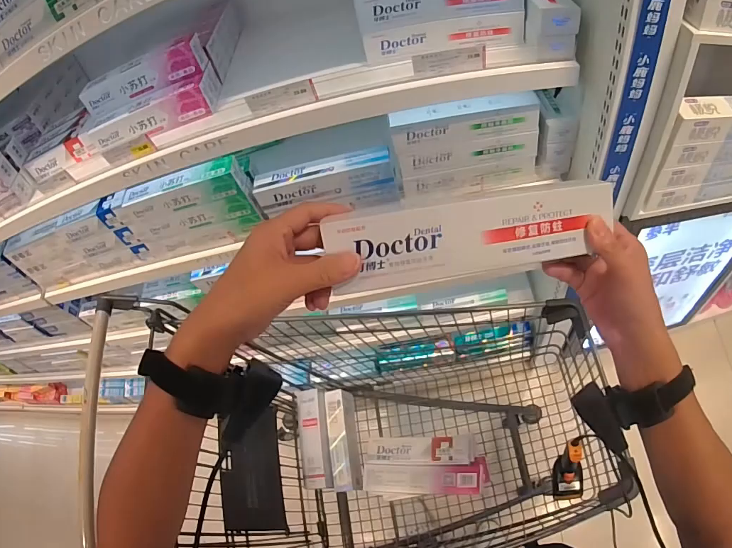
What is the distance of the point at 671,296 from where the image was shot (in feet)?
3.247

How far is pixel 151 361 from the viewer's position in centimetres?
28.9

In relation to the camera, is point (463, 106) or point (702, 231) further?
point (702, 231)

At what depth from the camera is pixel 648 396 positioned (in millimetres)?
295

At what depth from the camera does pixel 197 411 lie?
29.4 cm

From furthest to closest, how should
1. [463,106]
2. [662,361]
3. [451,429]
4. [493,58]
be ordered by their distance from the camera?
[451,429], [463,106], [493,58], [662,361]

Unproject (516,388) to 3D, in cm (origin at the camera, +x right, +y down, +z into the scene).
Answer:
(31.9, 25.2, 88.4)

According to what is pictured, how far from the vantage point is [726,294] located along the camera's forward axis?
1105 mm

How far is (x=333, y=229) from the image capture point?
31.6cm

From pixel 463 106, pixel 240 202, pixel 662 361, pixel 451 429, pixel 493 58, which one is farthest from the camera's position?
pixel 451 429

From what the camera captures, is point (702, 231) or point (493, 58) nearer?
point (493, 58)

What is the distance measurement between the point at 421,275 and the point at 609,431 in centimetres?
22.3

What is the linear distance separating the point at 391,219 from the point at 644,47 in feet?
1.281

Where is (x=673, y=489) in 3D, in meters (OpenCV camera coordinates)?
(0.263, 0.198, 0.281)

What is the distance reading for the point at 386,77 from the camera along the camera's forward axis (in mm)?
528

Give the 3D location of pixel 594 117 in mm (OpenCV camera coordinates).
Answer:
(330, -231, 547)

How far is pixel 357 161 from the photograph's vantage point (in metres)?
0.663

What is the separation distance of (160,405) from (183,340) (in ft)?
0.168

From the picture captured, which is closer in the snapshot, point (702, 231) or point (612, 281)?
point (612, 281)

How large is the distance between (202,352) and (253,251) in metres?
0.080

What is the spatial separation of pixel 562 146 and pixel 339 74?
382mm

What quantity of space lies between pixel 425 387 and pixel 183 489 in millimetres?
723

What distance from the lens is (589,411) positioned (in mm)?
333
